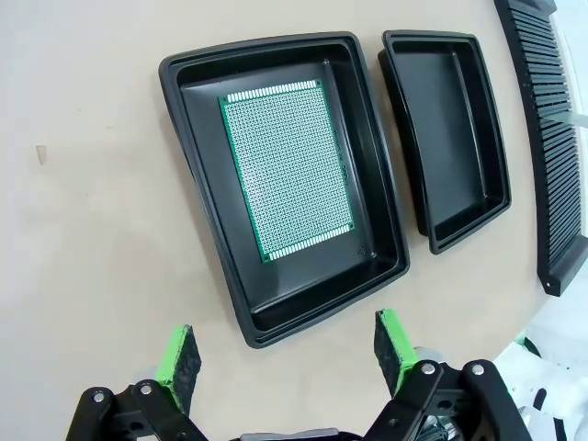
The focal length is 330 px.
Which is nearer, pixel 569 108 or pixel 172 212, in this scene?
pixel 172 212

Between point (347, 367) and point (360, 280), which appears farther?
point (347, 367)

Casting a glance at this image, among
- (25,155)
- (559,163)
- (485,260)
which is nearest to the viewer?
(25,155)

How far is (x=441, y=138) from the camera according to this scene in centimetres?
28.5

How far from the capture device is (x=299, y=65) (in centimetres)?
22.0

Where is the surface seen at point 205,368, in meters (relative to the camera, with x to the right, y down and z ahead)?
(-0.063, 0.105, 0.220)

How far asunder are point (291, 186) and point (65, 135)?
0.509 feet

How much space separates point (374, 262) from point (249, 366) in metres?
0.127

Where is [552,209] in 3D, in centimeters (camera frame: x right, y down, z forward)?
(37.7, -2.2, 37.6)

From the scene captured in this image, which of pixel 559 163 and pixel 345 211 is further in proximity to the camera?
pixel 559 163

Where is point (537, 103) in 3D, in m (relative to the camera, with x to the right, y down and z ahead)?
(0.330, -0.163, 0.339)

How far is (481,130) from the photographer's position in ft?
0.971

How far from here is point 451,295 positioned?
1.051 feet

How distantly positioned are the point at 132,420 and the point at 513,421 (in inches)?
4.50

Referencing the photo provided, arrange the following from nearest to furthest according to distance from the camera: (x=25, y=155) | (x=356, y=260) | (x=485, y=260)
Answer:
(x=25, y=155)
(x=356, y=260)
(x=485, y=260)

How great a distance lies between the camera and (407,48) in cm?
25.0

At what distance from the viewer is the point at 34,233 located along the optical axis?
163 mm

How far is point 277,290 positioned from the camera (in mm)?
235

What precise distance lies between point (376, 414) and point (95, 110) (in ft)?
1.189

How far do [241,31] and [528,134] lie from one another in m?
0.395

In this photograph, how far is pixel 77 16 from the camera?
15.4 cm

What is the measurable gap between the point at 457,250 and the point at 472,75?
0.594 feet

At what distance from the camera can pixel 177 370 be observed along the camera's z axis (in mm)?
108
